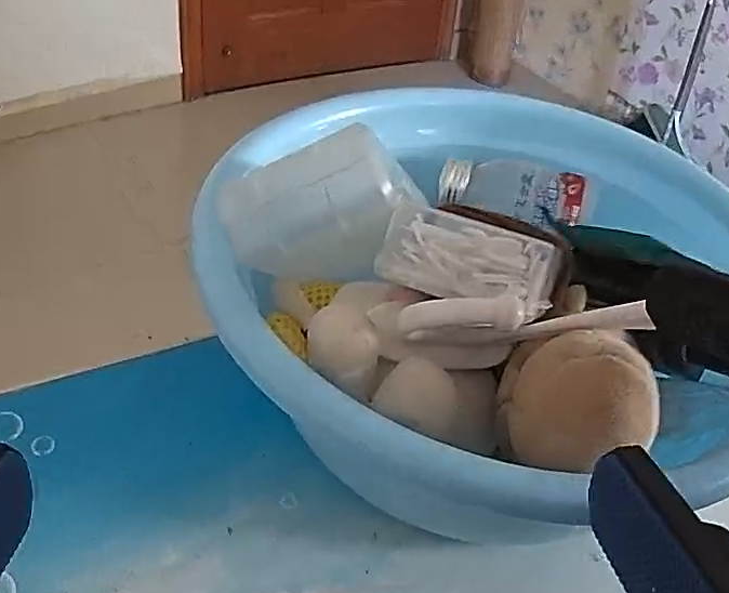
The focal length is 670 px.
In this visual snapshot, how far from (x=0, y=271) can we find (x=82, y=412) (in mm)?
1004

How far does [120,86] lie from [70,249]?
0.560 metres

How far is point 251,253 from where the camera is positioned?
22.6 centimetres

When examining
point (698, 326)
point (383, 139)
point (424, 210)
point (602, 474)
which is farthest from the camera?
point (383, 139)

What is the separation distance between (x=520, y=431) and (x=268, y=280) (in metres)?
0.105

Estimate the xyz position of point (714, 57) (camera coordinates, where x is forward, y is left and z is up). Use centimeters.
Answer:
(133.1, -83.2, 53.9)

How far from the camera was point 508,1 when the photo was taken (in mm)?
1756

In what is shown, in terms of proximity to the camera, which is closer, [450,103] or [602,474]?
[602,474]

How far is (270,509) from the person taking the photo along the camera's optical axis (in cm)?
24.9

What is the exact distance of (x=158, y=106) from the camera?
1.618 metres

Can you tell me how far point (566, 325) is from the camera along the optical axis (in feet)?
0.631

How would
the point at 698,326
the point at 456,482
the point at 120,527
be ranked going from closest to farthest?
the point at 698,326, the point at 456,482, the point at 120,527

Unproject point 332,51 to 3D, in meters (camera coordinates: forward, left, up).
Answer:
(1.802, 0.084, 0.696)

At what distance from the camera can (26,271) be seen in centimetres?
111.6

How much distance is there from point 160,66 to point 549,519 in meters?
1.639

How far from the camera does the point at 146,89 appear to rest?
1565mm

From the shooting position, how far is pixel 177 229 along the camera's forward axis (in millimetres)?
1255

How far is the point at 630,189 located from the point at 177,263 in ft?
3.226

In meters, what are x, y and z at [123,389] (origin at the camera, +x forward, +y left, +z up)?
(0.286, 0.109, -0.043)

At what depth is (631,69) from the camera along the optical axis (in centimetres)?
155.4

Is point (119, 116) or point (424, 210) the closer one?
point (424, 210)

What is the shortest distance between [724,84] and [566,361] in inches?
58.92

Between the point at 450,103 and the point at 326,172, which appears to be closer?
the point at 326,172
